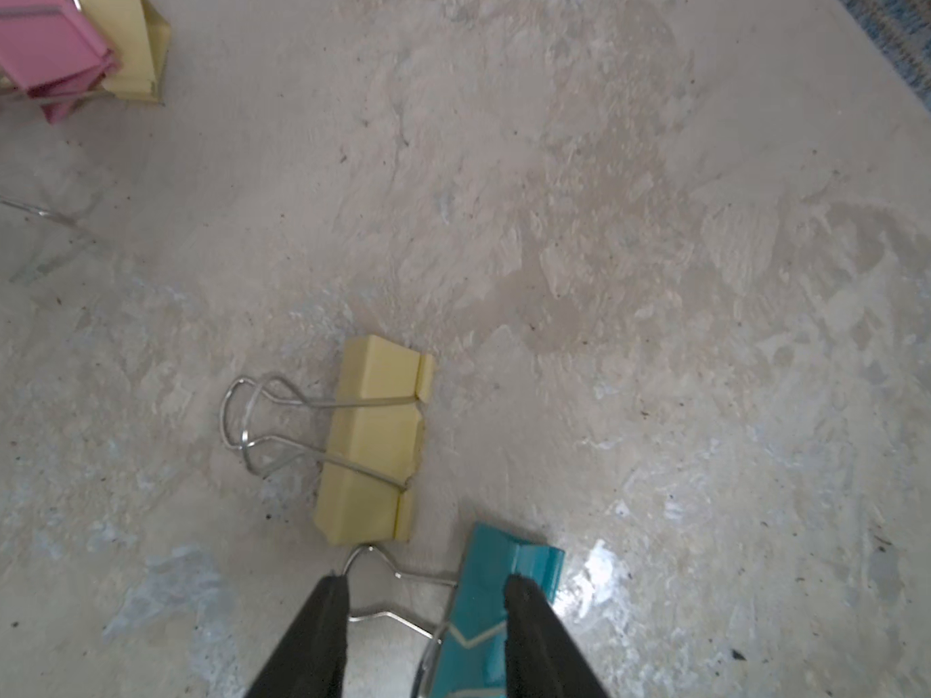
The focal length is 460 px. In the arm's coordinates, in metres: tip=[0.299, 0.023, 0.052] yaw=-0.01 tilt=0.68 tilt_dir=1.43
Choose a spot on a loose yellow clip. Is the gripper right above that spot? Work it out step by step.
Loose yellow clip: at (376, 453)
Where the gripper would land: (416, 562)
Gap right in the picture ≈ -0.012 m
Gap up in the picture ≈ 0.029 m
Picture right, in the arm's axes = (cos(yaw), sin(yaw)) = (cos(-0.01), sin(-0.01)) = (1.000, -0.010)
Picture up, in the arm's axes = (-sin(yaw), cos(yaw)) = (0.010, 1.000)
Move = gap right * picture right + gap up * picture up = -0.012 * (1.000, -0.010) + 0.029 * (0.010, 1.000) = (-0.012, 0.029) m
Goal = tip + move = (0.299, 0.023) + (-0.012, 0.029) = (0.287, 0.052) m
Distance to move = sqrt((-0.012)^2 + 0.029^2) = 0.031 m
Lined up (within 0.02 m)? 0.031 >= 0.02, so no
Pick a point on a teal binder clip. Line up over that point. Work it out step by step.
Teal binder clip: at (489, 621)
Where the gripper would land: (416, 562)
Gap right in the picture ≈ 0.018 m
Gap up in the picture ≈ -0.012 m
Picture right, in the arm's axes = (cos(yaw), sin(yaw)) = (cos(-0.01), sin(-0.01)) = (1.000, -0.010)
Picture up, in the arm's axes = (-sin(yaw), cos(yaw)) = (0.010, 1.000)
Move = gap right * picture right + gap up * picture up = 0.018 * (1.000, -0.010) + (-0.012) * (0.010, 1.000) = (0.018, -0.012) m
Goal = tip + move = (0.299, 0.023) + (0.018, -0.012) = (0.317, 0.011) m
Distance to move = sqrt(0.018^2 + (-0.012)^2) = 0.022 m
Lined up before moving (within 0.02 m)? 0.022 >= 0.02, so no
